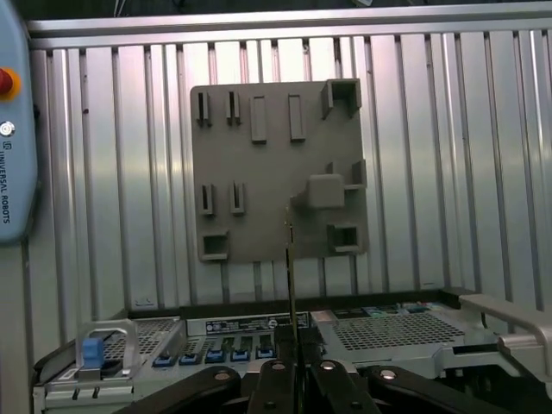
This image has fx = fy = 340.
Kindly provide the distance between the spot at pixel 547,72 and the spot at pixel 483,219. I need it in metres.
about 0.216m
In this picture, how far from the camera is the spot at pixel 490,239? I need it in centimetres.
about 43.2cm
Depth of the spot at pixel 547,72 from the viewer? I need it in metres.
about 0.446m
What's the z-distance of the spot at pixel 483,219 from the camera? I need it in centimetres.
about 43.3cm
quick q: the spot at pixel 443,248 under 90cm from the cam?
yep
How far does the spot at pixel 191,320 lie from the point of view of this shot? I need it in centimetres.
about 39.8cm
